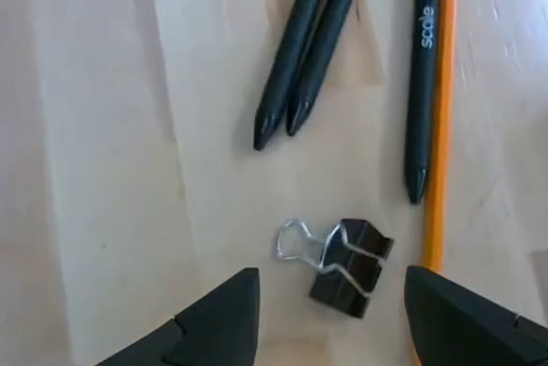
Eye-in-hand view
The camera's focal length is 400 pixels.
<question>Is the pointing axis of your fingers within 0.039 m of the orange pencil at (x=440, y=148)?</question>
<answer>no</answer>
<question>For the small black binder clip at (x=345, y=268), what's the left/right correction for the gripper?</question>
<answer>right by 0.004 m</answer>
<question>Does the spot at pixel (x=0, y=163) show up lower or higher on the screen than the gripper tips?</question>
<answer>higher</answer>
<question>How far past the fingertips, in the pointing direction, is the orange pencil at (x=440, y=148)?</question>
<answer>0.065 m</answer>
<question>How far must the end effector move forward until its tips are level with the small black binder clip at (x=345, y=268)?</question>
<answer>0.033 m</answer>
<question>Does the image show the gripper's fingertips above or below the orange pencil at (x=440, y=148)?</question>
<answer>below</answer>
